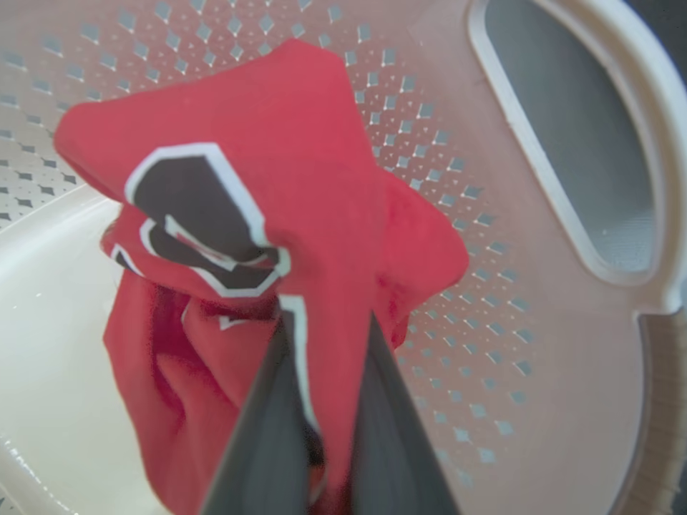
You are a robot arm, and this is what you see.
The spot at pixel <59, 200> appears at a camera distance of 7.6in.
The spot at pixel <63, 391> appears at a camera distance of 8.0in.
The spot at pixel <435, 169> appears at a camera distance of 6.1in.
